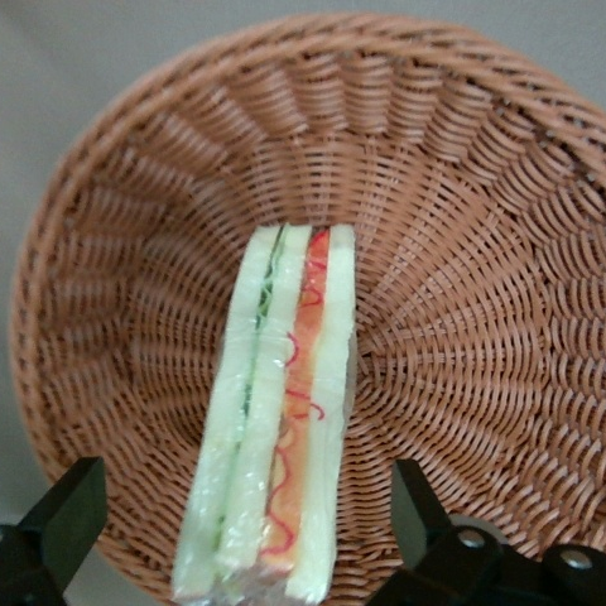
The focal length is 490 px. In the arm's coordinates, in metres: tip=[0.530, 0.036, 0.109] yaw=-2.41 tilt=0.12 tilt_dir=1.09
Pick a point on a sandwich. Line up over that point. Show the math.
Sandwich: at (284, 417)
Spot straight below the gripper: (253, 463)
Gap right in the picture ≈ 0.009 m
Gap up in the picture ≈ 0.011 m
Picture right, in the arm's axes = (cos(yaw), sin(yaw)) = (cos(-2.41), sin(-2.41)) = (-0.744, -0.668)
Picture up, in the arm's axes = (-sin(yaw), cos(yaw)) = (0.668, -0.744)
Move = gap right × picture right + gap up × picture up = 0.009 × (-0.744, -0.668) + 0.011 × (0.668, -0.744) = (0.001, -0.014) m
Goal = tip + move = (0.530, 0.036) + (0.001, -0.014) = (0.531, 0.022) m
Length of the move = √(0.001² + (-0.014)²) = 0.014 m
Already lined up (within 0.02 m)? 0.014 < 0.02, so yes
